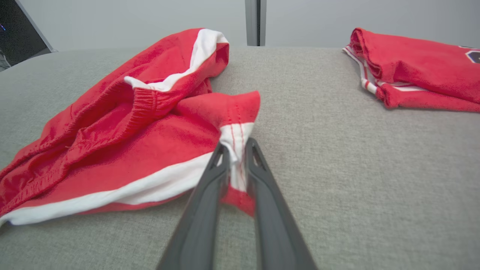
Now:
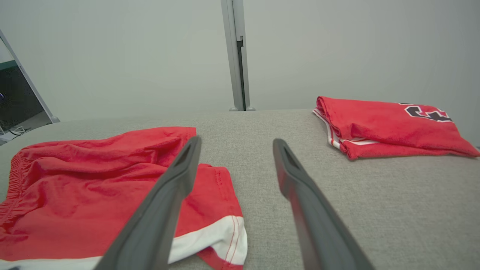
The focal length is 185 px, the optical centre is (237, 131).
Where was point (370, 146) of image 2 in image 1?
[416, 93]
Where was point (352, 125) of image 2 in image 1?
[399, 63]
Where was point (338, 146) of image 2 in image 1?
[374, 90]
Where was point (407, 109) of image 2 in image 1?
[469, 54]
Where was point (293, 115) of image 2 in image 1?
[317, 52]
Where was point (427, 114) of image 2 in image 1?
out of view
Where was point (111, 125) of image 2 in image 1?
[104, 55]
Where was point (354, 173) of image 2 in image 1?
[390, 124]
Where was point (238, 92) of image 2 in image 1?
[253, 28]
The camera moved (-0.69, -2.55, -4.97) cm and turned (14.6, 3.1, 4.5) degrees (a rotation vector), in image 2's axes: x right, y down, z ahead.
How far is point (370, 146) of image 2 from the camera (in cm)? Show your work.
Same point in image 1: (416, 93)
Lens distortion: too large to triangulate
Depth by eye ≈ 26.0 cm
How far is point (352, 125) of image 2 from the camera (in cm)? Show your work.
Same point in image 1: (399, 63)
Lens distortion: too large to triangulate
Depth by eye ≈ 27.1 cm
